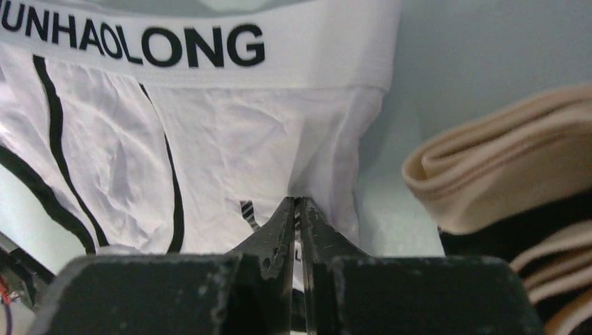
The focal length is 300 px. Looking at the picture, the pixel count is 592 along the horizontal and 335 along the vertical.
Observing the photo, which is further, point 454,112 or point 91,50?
point 91,50

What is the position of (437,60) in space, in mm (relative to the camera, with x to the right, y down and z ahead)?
(48, -37, 103)

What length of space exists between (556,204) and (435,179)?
39 millimetres

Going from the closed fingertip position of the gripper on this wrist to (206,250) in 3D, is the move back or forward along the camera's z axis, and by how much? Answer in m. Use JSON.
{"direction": "forward", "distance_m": 0.046}

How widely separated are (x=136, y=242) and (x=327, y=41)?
0.671 feet

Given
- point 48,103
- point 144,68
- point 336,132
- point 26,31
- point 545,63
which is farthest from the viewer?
point 48,103

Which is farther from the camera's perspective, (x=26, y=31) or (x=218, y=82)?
(x=26, y=31)

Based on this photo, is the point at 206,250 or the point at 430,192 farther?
the point at 206,250

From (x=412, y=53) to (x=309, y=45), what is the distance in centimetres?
3.9

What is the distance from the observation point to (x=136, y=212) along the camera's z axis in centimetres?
20.9

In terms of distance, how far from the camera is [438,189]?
0.094m

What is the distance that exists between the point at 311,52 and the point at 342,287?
103mm

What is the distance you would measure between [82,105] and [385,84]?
0.187 m

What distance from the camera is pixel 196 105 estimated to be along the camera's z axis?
15.1 centimetres

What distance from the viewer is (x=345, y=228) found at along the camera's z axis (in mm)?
142

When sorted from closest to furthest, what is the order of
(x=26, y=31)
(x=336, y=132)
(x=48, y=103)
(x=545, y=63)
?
(x=545, y=63) → (x=336, y=132) → (x=26, y=31) → (x=48, y=103)

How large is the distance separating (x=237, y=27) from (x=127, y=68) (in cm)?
7.4

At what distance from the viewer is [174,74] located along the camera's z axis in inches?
5.86

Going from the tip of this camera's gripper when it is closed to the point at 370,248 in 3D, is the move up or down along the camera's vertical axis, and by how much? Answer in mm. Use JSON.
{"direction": "down", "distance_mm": 21}

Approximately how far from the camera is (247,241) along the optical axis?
9.1 cm

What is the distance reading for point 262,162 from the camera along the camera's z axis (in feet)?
0.478

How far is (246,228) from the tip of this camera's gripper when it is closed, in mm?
39

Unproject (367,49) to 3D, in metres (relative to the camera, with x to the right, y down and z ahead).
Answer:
(0.025, -0.043, 0.108)

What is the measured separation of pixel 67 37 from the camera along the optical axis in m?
0.171

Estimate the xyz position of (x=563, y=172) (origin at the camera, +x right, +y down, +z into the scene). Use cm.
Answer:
(7.6, 0.1, 8.5)

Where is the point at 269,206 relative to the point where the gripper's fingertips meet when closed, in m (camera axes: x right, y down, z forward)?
(-0.015, 0.002, 0.006)

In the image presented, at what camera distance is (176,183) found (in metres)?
0.181
